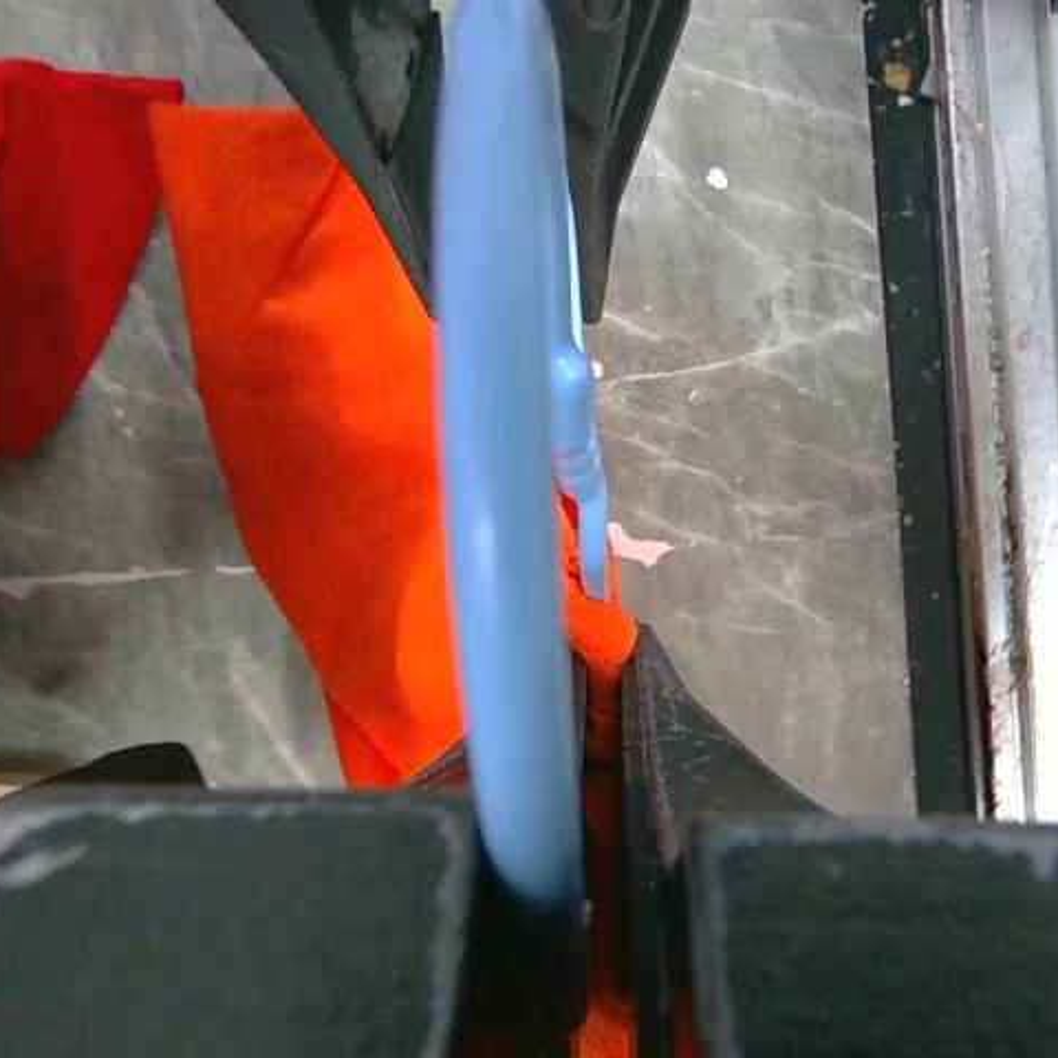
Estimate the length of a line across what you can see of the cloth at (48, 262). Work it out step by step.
Real size ≈ 17.3 cm
Edges: (48, 67), (48, 433)
Size in pixels = 433 − 67 = 366 px
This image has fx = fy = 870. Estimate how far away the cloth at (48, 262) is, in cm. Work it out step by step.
Depth = focal length × real size ÷ size in pixels = 870 × 17.3 ÷ 366 = 41.1 cm
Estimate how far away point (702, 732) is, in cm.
9.7
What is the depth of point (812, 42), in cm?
40.5
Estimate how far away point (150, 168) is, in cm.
41.4
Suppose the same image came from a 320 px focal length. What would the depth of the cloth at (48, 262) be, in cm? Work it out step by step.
Depth = focal length × real size ÷ size in pixels = 320 × 17.3 ÷ 366 = 15.1 cm
